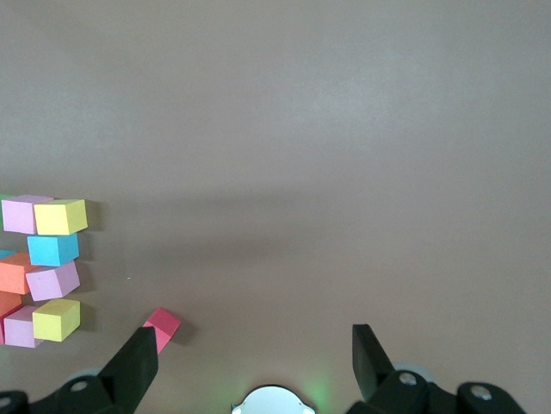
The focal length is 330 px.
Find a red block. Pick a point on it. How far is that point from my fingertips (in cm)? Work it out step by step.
Where the fingertips would meet: pixel (255, 329), depth: about 16.4 cm
Red block: pixel (161, 326), depth: about 67.8 cm
Forward = object depth - fingertip depth = 67.8 - 16.4 = 51.4 cm
Right of the fingertips: about -22.6 cm
Down from the fingertips: about 18.2 cm
Distance = sqrt(forward^2 + right^2 + down^2) = sqrt(51.4^2 + (-22.6)^2 + 18.2^2) = 59.0 cm
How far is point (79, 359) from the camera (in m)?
0.759
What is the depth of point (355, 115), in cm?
61.6
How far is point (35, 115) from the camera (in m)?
0.652
